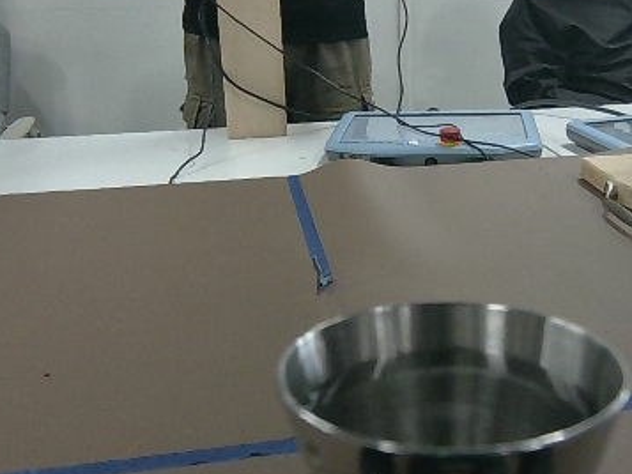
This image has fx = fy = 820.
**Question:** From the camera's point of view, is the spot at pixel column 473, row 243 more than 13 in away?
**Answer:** yes

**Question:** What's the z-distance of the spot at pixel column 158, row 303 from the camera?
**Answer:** Its depth is about 19.1 in.

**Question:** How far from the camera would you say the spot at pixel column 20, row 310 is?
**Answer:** It's about 19.1 in away.

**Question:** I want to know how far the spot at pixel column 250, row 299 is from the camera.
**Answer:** Somewhere near 19.0 in.

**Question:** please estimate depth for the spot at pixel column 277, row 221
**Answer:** Roughly 24.1 in.

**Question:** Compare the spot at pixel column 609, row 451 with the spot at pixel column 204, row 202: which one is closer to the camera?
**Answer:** I'd say the spot at pixel column 609, row 451.

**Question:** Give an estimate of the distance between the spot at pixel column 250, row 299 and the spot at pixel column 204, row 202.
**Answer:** 7.8 in

